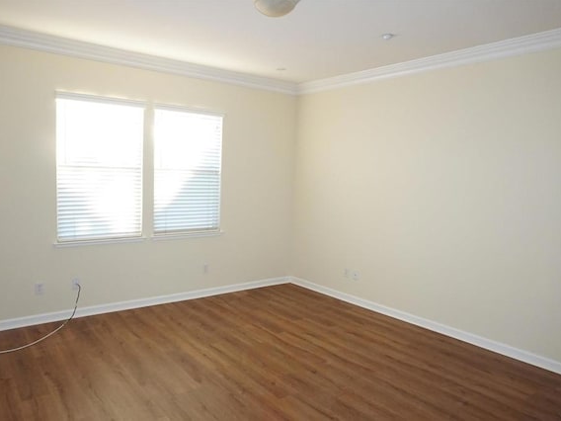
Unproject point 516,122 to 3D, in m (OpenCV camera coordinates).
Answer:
(2.05, -0.77, 3.72)

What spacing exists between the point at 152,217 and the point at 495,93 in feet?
12.0

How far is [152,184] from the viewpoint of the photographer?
4.68m

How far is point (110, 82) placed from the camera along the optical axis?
4309 millimetres

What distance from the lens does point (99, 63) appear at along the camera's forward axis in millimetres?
4236

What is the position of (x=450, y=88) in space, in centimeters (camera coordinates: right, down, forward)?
(166, -119, 417)

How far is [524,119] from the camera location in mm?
3671

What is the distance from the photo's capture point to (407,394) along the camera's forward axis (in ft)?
10.1

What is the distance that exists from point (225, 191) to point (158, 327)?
6.23 feet

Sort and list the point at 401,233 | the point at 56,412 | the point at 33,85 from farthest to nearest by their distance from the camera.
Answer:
the point at 401,233 → the point at 33,85 → the point at 56,412

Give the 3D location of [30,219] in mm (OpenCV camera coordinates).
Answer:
(-2389, 90, 3944)

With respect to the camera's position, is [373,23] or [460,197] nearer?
[373,23]

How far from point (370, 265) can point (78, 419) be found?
3.40 meters

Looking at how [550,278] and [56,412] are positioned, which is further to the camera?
[550,278]

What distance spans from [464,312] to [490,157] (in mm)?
1488

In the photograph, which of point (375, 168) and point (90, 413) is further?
point (375, 168)

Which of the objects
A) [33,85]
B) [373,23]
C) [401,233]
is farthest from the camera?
[401,233]

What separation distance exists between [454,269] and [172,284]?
3.09m

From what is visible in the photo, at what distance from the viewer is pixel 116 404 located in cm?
276

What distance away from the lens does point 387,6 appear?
116 inches

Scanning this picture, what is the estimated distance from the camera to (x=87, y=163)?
4222mm

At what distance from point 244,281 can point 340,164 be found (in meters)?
1.97

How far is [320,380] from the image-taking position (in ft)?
10.6
